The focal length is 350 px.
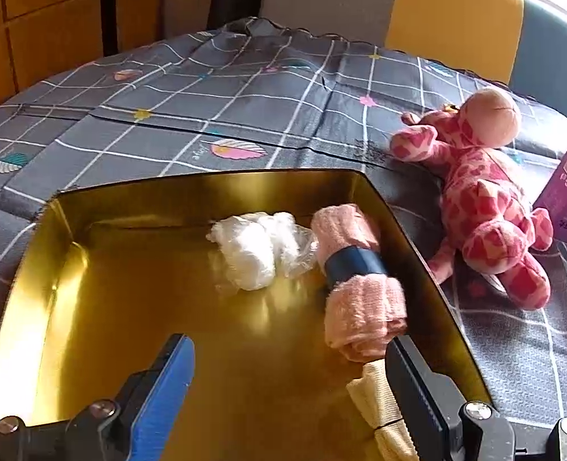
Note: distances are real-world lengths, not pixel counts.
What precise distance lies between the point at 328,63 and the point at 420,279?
2.025 ft

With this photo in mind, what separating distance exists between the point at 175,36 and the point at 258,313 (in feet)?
4.500

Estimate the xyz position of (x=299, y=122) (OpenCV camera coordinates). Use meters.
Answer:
(0.022, -0.148, 0.465)

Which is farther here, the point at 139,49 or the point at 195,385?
the point at 139,49

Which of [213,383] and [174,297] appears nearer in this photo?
[213,383]

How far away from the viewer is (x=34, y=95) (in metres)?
0.533

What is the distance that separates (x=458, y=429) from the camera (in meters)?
0.065

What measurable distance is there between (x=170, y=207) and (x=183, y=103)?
0.281 m

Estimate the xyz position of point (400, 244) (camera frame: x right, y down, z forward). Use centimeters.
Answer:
(8.6, 1.0, 24.8)

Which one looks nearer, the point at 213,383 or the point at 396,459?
the point at 396,459

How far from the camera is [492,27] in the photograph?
0.732 m

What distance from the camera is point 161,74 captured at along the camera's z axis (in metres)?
0.597

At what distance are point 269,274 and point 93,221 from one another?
174 millimetres

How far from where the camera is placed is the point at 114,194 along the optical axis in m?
0.272

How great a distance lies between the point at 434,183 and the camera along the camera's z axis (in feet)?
1.324

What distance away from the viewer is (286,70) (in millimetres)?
595

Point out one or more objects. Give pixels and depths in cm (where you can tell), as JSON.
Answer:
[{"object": "blue band", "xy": [354, 264]}, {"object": "cream cloth", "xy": [399, 441], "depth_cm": 15.9}, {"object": "gold tin box", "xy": [155, 191], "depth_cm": 28.1}]

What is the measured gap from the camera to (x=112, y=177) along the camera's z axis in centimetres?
35.6
